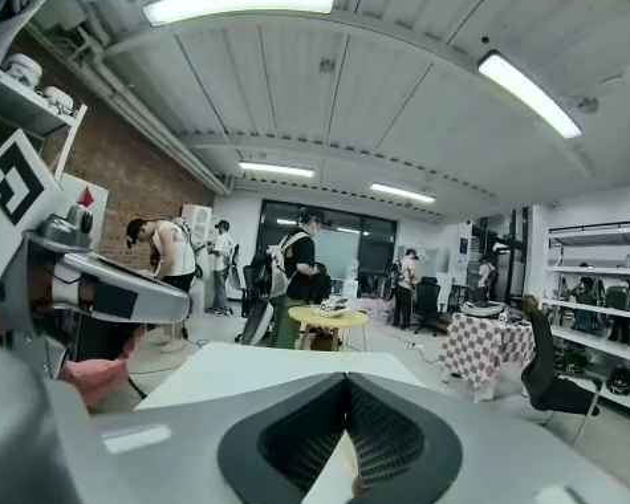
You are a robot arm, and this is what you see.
[request] Given 1 m, is point <486, 171> nearer the camera than that? (Y/N)
[reply] N.
[request] Which is nearest the camera out of point <479, 137> and point <459, 163>?
[reply] point <479, 137>
[request] How far does the camera sit from point <334, 212> in m?
[reply] 5.02
